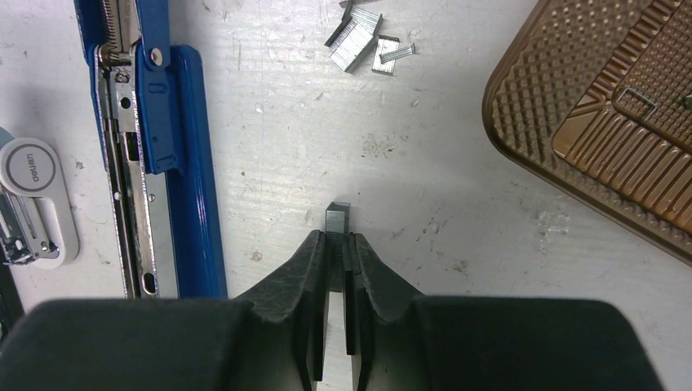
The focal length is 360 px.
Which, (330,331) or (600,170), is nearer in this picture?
(600,170)

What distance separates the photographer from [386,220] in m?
0.15

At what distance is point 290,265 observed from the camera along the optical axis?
4.01 inches

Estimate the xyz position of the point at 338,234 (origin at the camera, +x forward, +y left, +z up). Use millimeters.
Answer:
(151, 2, -17)

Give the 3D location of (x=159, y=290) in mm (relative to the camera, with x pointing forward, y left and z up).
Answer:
(143, 75, -39)

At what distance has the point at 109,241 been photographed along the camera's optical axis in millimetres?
174

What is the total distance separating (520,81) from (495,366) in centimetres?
7.3

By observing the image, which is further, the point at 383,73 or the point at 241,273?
the point at 241,273

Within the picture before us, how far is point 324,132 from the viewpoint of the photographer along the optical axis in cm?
14.3

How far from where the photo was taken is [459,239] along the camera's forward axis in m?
0.15

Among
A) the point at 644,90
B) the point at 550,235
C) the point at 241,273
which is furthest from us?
the point at 241,273

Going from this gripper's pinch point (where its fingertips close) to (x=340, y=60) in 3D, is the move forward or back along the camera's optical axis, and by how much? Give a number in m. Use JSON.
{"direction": "back", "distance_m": 0.019}

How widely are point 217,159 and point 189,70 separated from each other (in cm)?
3.7

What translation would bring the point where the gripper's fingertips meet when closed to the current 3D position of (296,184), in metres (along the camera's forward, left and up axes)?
(0.002, 0.017, 0.023)

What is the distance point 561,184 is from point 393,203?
0.07 meters

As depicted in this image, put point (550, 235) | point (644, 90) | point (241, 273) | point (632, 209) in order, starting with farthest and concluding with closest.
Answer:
1. point (241, 273)
2. point (550, 235)
3. point (644, 90)
4. point (632, 209)

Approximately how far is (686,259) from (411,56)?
0.10 meters

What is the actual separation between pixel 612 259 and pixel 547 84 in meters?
0.10

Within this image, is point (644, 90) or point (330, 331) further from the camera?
point (330, 331)

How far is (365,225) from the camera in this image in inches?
5.96

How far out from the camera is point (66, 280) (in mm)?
185

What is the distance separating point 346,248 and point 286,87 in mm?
69

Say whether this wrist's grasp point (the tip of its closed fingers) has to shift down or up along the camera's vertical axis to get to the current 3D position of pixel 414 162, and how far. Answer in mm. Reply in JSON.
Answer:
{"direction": "up", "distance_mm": 31}

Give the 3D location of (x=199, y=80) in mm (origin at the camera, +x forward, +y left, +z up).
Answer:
(143, 58, 47)

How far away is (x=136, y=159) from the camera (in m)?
0.13

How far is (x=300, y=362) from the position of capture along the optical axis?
64mm

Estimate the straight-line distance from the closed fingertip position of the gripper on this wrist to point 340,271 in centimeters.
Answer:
1.6
